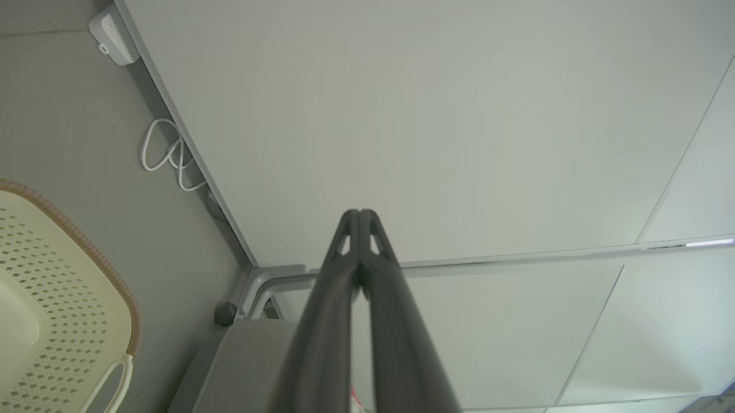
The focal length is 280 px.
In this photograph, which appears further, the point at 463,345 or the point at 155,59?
the point at 463,345

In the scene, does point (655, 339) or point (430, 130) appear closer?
point (430, 130)

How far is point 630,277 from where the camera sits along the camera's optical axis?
2.762 ft

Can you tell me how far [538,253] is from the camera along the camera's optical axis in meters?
0.84

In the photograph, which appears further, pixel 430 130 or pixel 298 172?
pixel 298 172

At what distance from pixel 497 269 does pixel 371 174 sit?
1.682ft

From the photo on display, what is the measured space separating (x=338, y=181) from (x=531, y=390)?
1444mm

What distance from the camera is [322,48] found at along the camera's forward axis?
1.781 ft

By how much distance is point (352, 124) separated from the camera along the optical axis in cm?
63.2

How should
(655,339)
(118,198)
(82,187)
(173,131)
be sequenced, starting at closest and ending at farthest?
(82,187) < (118,198) < (173,131) < (655,339)

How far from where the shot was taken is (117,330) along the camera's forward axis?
383mm

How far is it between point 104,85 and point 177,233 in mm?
355

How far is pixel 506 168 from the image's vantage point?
0.68 metres

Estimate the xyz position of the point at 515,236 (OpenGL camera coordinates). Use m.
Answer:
(0.426, -0.109, -0.808)

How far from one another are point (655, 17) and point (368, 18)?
20.91 inches

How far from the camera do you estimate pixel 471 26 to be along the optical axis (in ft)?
1.68

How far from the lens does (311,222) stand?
31.70 inches

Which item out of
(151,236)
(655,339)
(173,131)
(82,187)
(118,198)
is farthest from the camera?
(655,339)

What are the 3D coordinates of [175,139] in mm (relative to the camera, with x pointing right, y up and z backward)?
(-493, 153, -712)

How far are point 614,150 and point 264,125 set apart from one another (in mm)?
811

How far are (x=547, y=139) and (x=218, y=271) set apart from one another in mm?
947

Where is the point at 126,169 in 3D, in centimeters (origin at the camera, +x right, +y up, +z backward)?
(-50.1, 6.0, -56.6)

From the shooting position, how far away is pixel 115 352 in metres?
0.37
